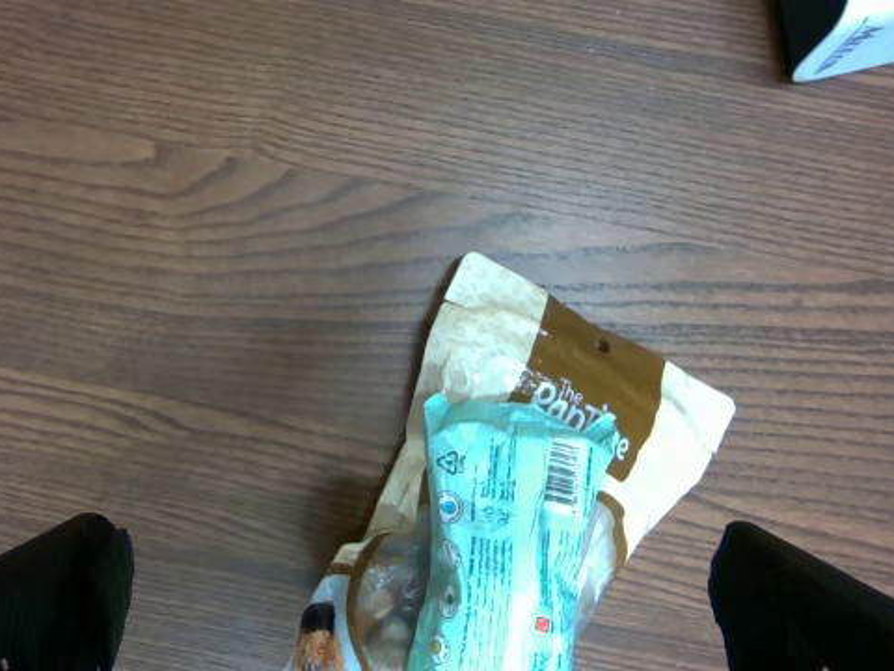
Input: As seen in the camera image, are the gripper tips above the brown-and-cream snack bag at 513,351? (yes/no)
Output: No.
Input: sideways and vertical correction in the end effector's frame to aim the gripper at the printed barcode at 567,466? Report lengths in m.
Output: The sideways and vertical offset from the gripper's axis to the printed barcode at 567,466 is 0.064 m to the right and 0.082 m down.
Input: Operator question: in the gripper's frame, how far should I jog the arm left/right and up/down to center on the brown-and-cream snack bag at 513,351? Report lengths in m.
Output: You'd move 0.045 m to the right and 0.048 m down.
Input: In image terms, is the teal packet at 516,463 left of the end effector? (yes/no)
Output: no
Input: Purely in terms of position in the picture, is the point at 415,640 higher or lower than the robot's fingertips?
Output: The point at 415,640 is lower in the picture.
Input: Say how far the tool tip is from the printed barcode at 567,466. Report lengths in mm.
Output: 162 mm from the fingertips.
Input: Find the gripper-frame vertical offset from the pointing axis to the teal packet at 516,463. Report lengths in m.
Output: The gripper's vertical error to the teal packet at 516,463, expressed in its own frame, is 0.080 m down.
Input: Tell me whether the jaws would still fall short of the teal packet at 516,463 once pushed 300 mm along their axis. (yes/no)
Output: no
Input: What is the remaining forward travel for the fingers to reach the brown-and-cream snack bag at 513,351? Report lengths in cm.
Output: Close to 16.2 cm.
